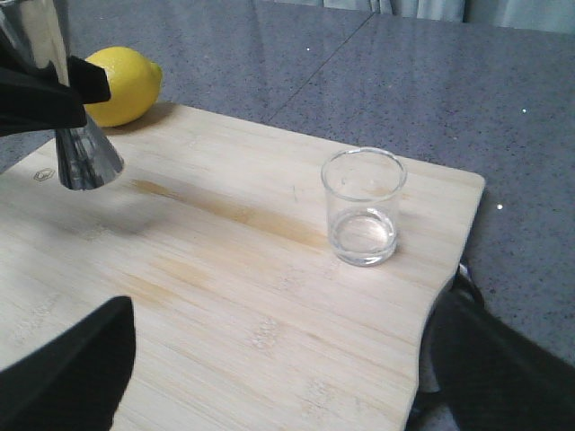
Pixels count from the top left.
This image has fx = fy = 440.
| the spot at pixel <428, 129> depth (from camera) (millimeters) | 411 |
| the spot at pixel <77, 341> depth (millimeters) | 89 |
| camera depth of the spot at pixel <171, 122> (millimeters) | 420 |
| the spot at pixel <250, 185> to the spot at pixel <77, 341> straight line (millimeters) | 262 |
| farthest of the spot at pixel <547, 330> and the spot at pixel <449, 188> | spot at pixel <449, 188> |
| the spot at pixel <24, 139> depth from viewpoint (millimeters) | 453 |
